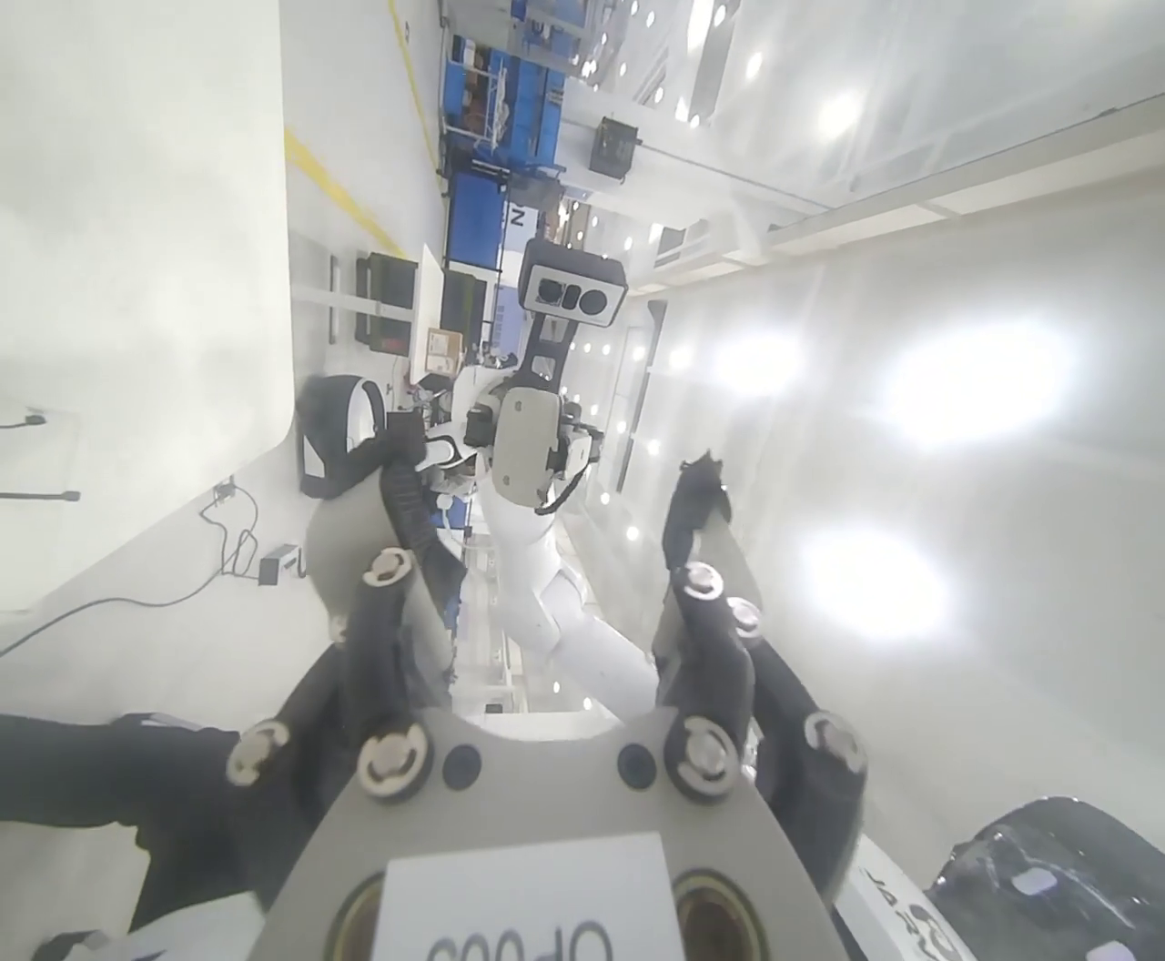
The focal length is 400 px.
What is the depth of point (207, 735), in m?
0.733
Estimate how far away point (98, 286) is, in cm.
23.9
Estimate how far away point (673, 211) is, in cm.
545.0
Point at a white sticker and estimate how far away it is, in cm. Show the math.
Pixel: (596, 899)
Opposite edges: (382, 897), (672, 897)
Size in pixels = 672 − 382 = 290 px
Real size ≈ 3.4 cm
Distance from the camera = focal length × real size / size in pixels = 400 × 3.4 / 290 = 4.7 cm
